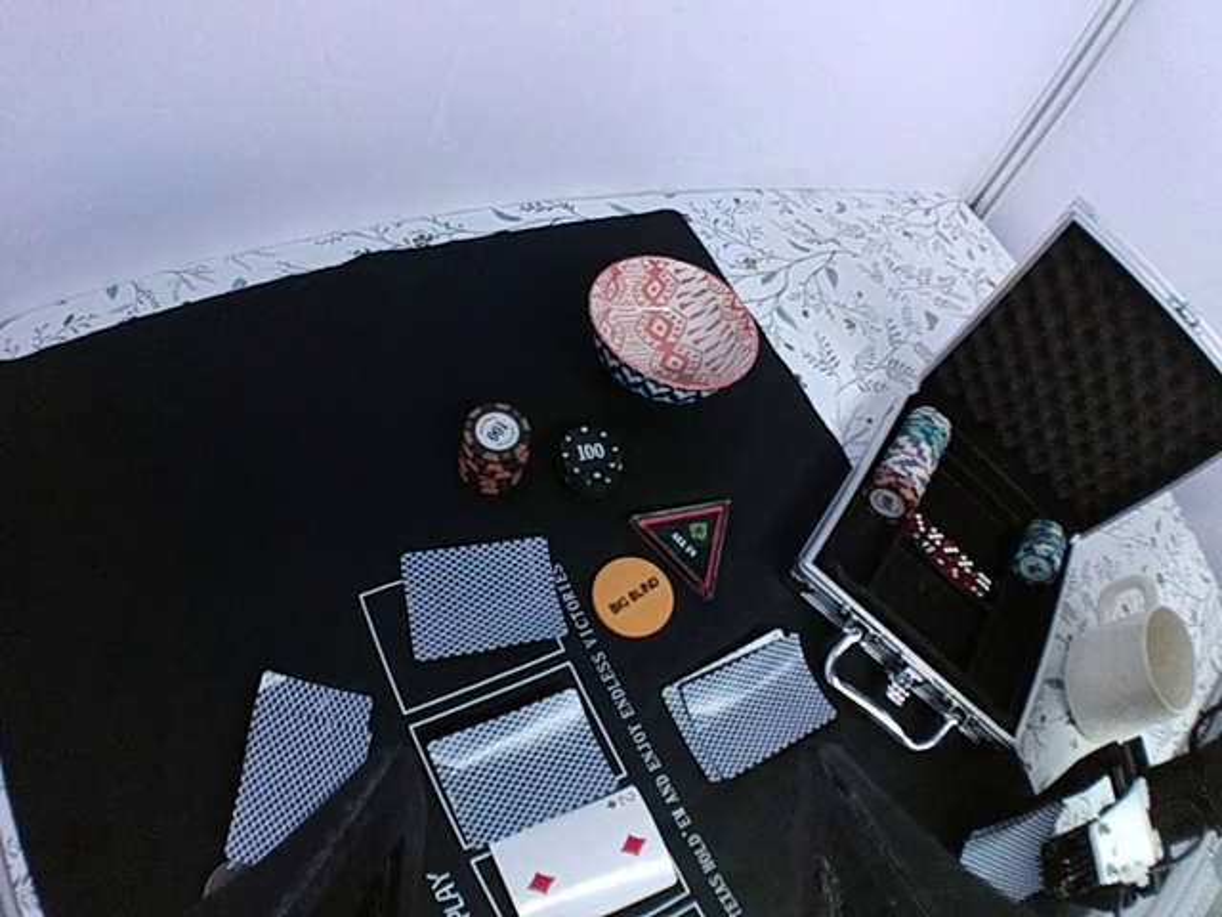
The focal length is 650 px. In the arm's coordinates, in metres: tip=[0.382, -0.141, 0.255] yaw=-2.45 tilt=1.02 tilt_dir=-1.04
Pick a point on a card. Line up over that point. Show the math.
Card: at (592, 860)
Spot straight below the gripper: (490, 799)
Offset right in the picture ≈ 0.053 m
Offset up in the picture ≈ -0.031 m
Picture right, in the arm's axes = (cos(yaw), sin(yaw)) = (cos(-2.45), sin(-2.45)) = (-0.770, -0.638)
Picture up, in the arm's axes = (-sin(yaw), cos(yaw)) = (0.638, -0.770)
Move = offset right × picture right + offset up × picture up = 0.053 × (-0.770, -0.638) + (-0.031) × (0.638, -0.770) = (-0.061, -0.010) m
Goal = tip + move = (0.382, -0.141) + (-0.061, -0.010) = (0.321, -0.151) m
Length of the move = √((-0.061)² + (-0.010)²) = 0.062 m
Lined up before moving (within 0.02 m)? 0.062 ≥ 0.02, so no
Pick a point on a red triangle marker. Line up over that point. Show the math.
Red triangle marker: at (684, 533)
Spot straight below the gripper: (490, 799)
Offset right in the picture ≈ 0.110 m
Offset up in the picture ≈ 0.162 m
Picture right, in the arm's axes = (cos(yaw), sin(yaw)) = (cos(-2.45), sin(-2.45)) = (-0.770, -0.638)
Picture up, in the arm's axes = (-sin(yaw), cos(yaw)) = (0.638, -0.770)
Move = offset right × picture right + offset up × picture up = 0.110 × (-0.770, -0.638) + 0.162 × (0.638, -0.770) = (0.019, -0.195) m
Goal = tip + move = (0.382, -0.141) + (0.019, -0.195) = (0.401, -0.336) m
Length of the move = √(0.019² + (-0.195)²) = 0.196 m
Lined up before moving (within 0.02 m)? 0.196 ≥ 0.02, so no
